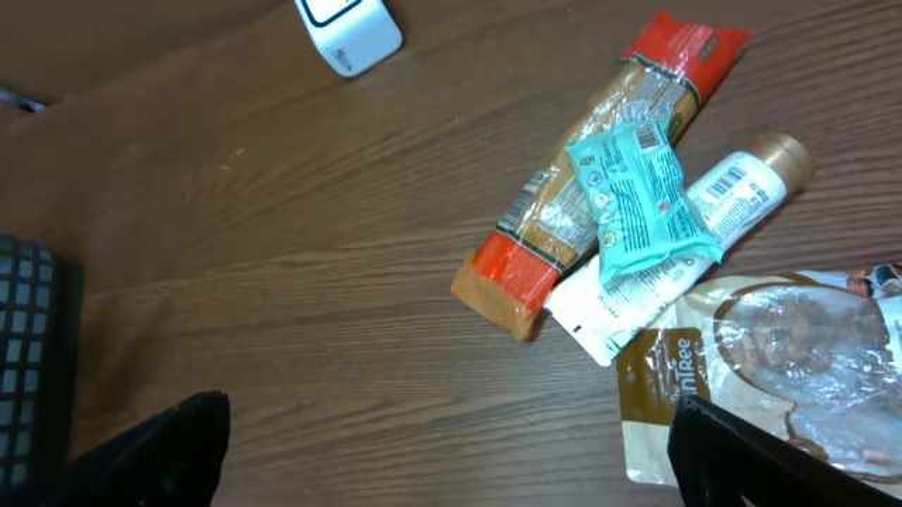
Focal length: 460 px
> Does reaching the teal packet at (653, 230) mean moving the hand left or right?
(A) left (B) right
B
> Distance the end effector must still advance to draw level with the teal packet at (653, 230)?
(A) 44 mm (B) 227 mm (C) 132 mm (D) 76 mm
B
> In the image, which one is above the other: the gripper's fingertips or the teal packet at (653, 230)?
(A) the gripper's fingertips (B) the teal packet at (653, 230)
B
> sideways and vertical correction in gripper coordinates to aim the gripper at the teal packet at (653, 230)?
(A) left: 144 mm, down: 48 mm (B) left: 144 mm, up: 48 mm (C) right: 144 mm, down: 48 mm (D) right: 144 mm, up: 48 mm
C
